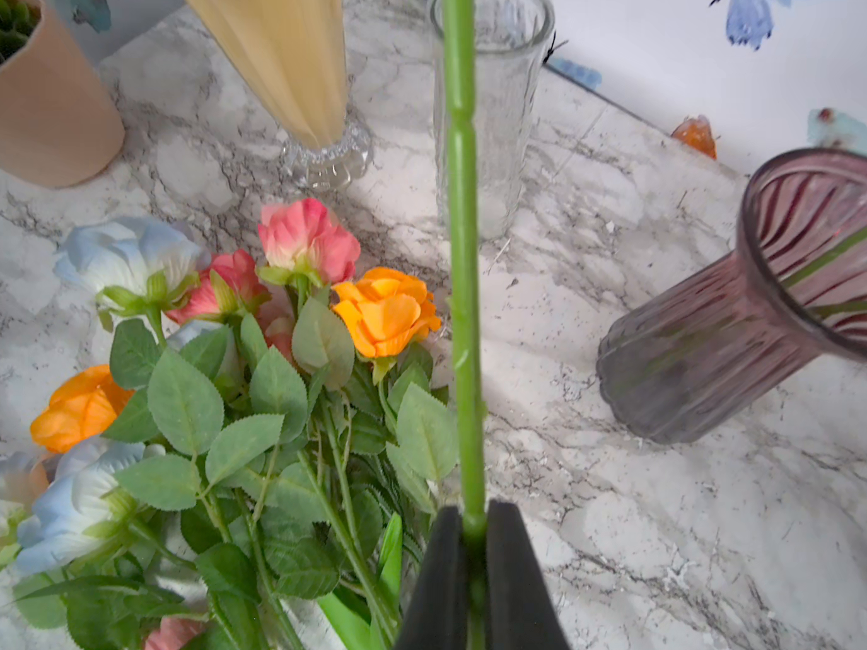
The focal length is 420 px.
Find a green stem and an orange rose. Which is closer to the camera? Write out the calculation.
Green stem: at (831, 254), depth ~ 19.8 cm
Orange rose: at (385, 309), depth ~ 27.6 cm
Compare the depths: 19.8 < 27.6
Closer: green stem
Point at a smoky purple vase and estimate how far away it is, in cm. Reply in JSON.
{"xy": [697, 354], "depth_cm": 24.9}
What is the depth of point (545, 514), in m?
0.317
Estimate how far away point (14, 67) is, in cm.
31.4
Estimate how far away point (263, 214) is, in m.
0.317
